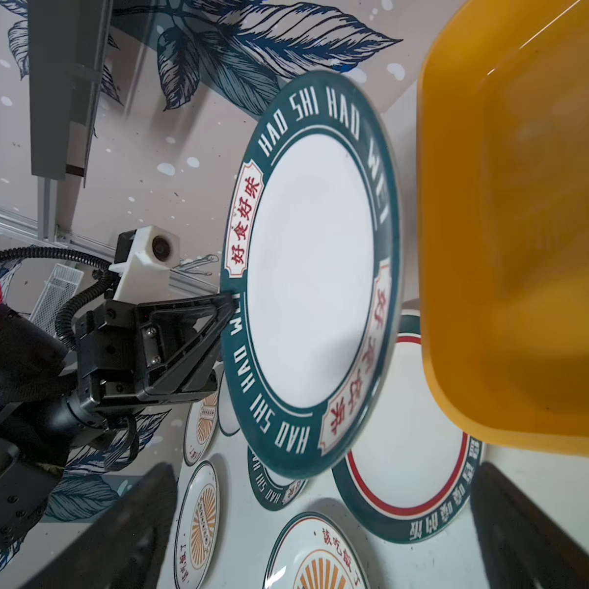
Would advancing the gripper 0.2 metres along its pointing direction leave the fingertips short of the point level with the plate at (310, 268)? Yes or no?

No

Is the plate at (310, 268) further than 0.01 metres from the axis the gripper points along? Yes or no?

Yes

